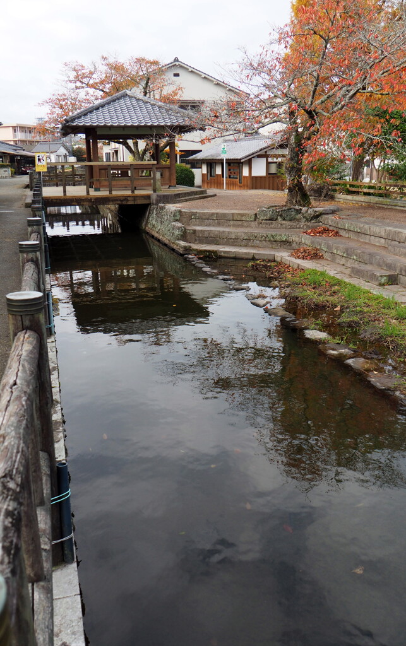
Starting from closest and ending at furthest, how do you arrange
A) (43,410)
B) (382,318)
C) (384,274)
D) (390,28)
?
(43,410), (382,318), (384,274), (390,28)

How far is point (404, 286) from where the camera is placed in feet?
33.4

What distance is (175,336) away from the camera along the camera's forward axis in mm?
8875

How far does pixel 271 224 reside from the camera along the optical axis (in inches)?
636

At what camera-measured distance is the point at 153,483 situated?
488 cm

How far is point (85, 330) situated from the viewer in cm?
934

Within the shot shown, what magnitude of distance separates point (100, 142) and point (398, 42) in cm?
4859

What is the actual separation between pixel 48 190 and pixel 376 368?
20.3 metres

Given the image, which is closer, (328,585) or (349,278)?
(328,585)

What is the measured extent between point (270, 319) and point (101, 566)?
20.4ft

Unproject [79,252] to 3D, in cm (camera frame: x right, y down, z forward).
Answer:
(-414, -236, 1747)

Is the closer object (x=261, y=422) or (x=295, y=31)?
(x=261, y=422)

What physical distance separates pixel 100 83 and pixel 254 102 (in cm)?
1902

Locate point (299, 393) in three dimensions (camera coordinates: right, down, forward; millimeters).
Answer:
(1229, 895, 6637)

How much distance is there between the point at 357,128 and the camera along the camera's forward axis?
16.6 m

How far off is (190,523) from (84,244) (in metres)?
16.1

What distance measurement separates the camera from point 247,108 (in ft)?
50.9

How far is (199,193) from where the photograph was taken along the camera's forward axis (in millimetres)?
23375

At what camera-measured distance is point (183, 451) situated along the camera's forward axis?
5.41 metres

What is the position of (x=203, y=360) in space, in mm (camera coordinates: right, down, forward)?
(9, 561, 7789)

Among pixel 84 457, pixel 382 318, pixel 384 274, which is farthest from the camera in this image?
pixel 384 274

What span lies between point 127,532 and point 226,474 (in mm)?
1158

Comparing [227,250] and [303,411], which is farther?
[227,250]
